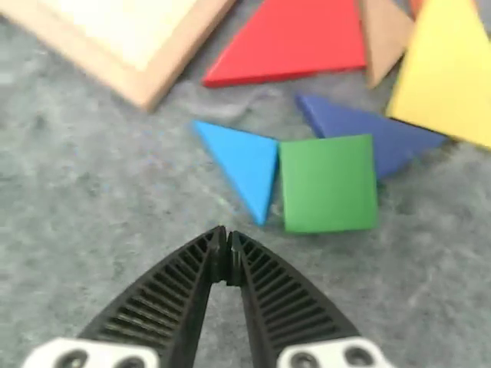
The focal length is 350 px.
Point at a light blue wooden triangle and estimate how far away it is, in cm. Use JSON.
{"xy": [242, 161], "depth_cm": 13.3}
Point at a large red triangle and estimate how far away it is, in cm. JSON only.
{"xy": [295, 42], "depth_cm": 14.0}
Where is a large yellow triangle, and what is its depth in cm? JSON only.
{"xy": [449, 77], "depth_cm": 14.7}
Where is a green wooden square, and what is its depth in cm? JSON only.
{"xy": [329, 182], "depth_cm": 13.2}
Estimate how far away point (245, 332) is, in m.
0.133
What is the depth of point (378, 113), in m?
0.148
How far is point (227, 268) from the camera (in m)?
0.122
